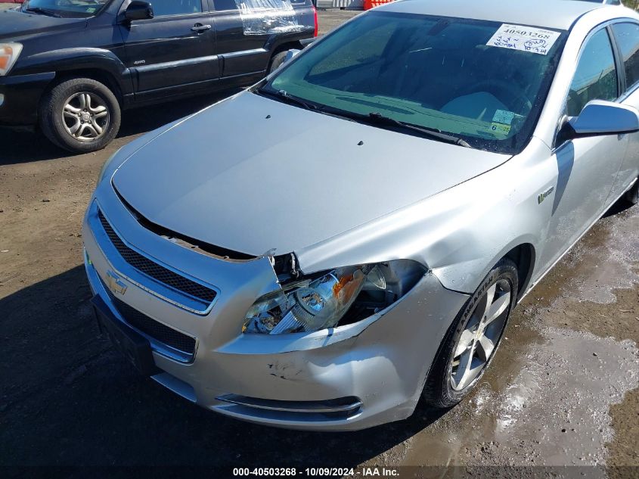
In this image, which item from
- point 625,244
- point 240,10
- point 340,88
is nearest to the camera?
point 340,88

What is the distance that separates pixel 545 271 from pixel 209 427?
195cm

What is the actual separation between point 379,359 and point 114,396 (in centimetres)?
138

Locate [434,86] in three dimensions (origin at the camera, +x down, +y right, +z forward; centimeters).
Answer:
(-82, 61, 298)

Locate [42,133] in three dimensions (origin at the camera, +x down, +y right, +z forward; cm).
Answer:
(-108, -283, 570)

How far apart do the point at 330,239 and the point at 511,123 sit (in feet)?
4.01

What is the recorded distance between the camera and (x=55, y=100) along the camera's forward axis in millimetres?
5059

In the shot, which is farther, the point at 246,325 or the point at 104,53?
the point at 104,53

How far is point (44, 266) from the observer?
11.8 feet

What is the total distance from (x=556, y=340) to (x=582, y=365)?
8.5 inches

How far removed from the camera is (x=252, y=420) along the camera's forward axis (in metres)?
2.07

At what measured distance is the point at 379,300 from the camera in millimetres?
2014

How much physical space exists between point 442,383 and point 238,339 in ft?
3.07

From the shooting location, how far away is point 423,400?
8.09 feet

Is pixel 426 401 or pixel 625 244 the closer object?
pixel 426 401

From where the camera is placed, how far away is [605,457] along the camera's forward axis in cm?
247

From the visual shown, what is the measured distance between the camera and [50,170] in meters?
5.03

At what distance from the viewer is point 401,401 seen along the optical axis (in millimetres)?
2164

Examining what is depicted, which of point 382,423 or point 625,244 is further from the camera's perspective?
point 625,244

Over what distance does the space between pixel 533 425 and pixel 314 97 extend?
204cm

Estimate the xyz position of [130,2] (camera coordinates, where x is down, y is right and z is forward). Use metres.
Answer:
(-2.29, -1.83, 5.39)

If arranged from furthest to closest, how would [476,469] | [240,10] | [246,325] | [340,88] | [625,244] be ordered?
[240,10]
[625,244]
[340,88]
[476,469]
[246,325]

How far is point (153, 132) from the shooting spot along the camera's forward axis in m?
3.10
